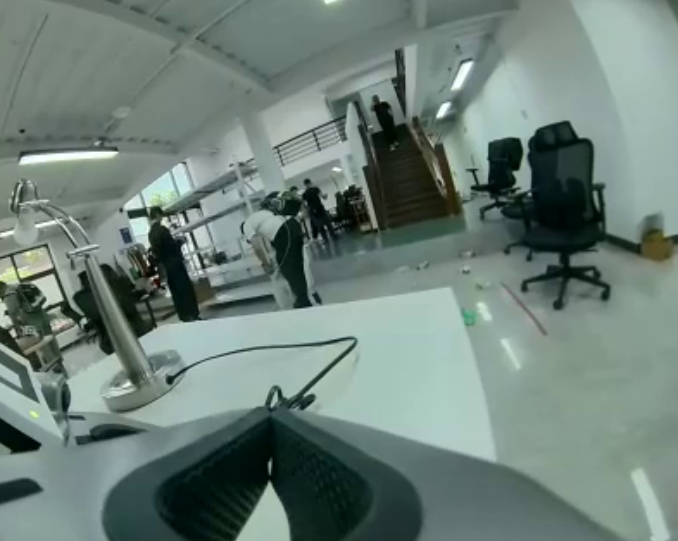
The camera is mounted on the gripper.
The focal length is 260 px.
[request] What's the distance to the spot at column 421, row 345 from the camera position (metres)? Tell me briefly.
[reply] I'd estimate 0.303 m.
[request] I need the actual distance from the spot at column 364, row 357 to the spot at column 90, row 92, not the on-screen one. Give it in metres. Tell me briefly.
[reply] Roughly 3.173 m in a straight line.
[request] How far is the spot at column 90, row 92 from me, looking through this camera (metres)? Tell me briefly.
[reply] 1.484 m.
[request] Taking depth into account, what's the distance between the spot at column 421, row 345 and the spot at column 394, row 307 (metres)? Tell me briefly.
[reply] ~0.121 m
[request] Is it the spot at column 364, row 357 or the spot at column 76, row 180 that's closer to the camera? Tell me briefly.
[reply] Looks like the spot at column 364, row 357.
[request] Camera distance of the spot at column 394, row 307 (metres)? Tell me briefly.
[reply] Close to 0.420 m.
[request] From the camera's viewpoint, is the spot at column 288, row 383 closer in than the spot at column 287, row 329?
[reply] yep
